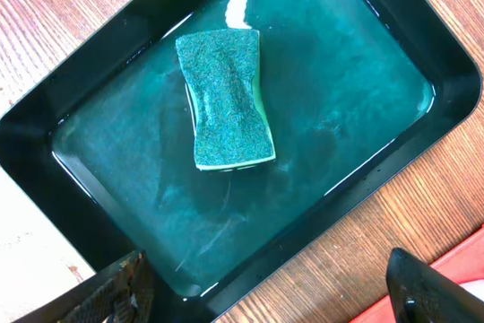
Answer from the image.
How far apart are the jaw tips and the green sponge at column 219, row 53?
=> 144 mm.
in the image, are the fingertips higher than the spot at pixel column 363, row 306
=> Yes.
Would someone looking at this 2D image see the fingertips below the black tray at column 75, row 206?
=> Yes.
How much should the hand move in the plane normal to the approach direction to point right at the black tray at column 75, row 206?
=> Left 145 mm, down 53 mm.
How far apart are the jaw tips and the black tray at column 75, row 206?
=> 188 mm.
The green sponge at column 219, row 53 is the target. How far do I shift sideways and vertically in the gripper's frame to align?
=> Left 33 mm, up 53 mm.
